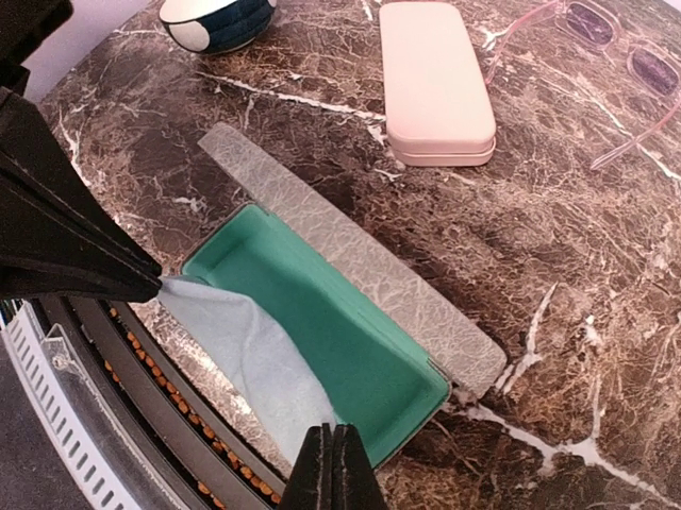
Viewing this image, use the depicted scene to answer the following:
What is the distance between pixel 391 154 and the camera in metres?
0.235

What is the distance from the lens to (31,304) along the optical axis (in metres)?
0.242

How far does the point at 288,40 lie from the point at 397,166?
0.595 ft

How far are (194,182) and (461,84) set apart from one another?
0.201 meters

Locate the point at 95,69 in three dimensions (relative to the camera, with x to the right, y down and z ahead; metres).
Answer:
(-0.308, -0.243, 0.365)

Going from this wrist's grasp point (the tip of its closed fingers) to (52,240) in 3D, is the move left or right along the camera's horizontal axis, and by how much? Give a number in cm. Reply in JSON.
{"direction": "left", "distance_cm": 7.6}

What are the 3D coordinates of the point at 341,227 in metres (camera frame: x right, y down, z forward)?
(0.004, -0.010, 0.127)

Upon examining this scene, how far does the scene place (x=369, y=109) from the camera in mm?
253

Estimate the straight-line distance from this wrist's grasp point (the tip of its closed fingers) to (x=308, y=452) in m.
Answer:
0.019

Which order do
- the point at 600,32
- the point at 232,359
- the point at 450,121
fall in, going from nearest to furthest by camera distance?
the point at 232,359 < the point at 450,121 < the point at 600,32

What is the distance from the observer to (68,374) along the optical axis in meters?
0.209

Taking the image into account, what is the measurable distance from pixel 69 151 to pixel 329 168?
0.289 metres

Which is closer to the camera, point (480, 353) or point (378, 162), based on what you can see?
point (480, 353)

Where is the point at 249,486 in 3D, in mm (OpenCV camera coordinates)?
(-46, 129, 173)

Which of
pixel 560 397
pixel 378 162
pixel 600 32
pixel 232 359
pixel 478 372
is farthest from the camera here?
pixel 600 32

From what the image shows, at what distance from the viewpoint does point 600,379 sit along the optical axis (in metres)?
0.160

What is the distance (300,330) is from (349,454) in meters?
0.126

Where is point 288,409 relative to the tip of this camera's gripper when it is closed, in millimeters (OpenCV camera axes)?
(-13, -5, 11)

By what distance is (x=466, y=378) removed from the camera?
0.337 ft

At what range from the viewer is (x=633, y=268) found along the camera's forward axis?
178 mm

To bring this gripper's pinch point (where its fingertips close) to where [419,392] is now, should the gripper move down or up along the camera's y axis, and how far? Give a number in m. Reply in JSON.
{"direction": "down", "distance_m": 0.019}

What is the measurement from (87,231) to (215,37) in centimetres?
25.4

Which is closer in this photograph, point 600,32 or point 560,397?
point 560,397

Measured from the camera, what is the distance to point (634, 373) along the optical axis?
0.513 ft

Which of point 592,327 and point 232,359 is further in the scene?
point 592,327

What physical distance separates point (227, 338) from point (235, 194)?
141 mm

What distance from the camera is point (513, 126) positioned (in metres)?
0.229
